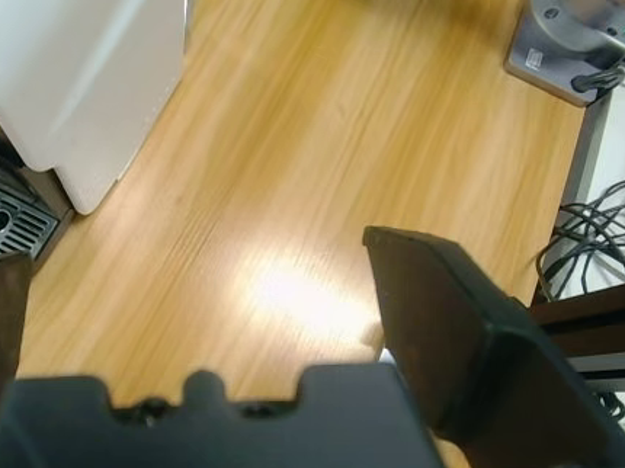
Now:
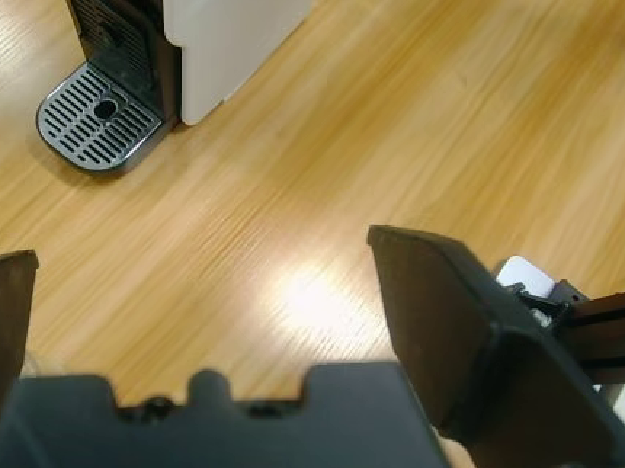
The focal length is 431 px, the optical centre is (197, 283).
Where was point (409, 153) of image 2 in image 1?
[304, 193]
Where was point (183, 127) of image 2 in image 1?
[82, 217]
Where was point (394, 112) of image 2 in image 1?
[283, 155]
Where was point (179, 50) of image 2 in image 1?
[49, 170]
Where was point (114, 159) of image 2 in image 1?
hidden
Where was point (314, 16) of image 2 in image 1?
[190, 74]
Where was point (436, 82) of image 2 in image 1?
[317, 116]
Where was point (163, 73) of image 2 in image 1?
[41, 189]
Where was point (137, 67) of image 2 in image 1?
[16, 184]
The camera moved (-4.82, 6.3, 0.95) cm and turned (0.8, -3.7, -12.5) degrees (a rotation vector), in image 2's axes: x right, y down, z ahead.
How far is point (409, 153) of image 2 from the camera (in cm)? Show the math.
Same point in image 1: (304, 193)
Lens distortion: small
Without the rotation = (304, 193) rotated by (-0.8, 3.7, 12.5) degrees = (350, 226)
Parallax in y = 226 - 153 = 73 px
Pixels from centre = 226 - 283 = -57 px
Depth = (focal length × move down - pixels from centre × move ahead) / parallax = (431 × 6.3 - (-57) × 0.95) / 73 = (2715.3 - (-54.15)) / 73 = 2769.45 / 73 = 37.9 cm
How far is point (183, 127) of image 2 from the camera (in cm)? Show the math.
Same point in image 1: (82, 217)
Lens distortion: small
Without the rotation = (82, 217) rotated by (-0.8, 3.7, 12.5) degrees = (127, 204)
Parallax in y = 204 - 127 = 77 px
Pixels from centre = 204 - 283 = -79 px
Depth = (focal length × move down - pixels from centre × move ahead) / parallax = (431 × 6.3 - (-79) × 0.95) / 77 = (2715.3 - (-75.05)) / 77 = 2790.35 / 77 = 36.2 cm
